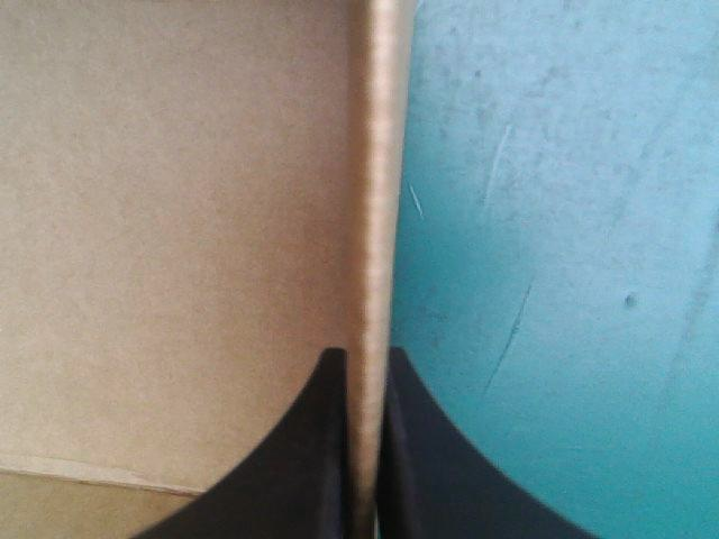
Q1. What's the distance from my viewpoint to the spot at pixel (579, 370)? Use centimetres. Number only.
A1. 18.7

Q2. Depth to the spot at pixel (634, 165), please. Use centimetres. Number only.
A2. 17.1

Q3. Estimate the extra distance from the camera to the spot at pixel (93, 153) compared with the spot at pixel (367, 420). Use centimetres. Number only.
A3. 8.8

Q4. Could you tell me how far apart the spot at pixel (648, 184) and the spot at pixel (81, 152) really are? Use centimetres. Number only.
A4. 17.9

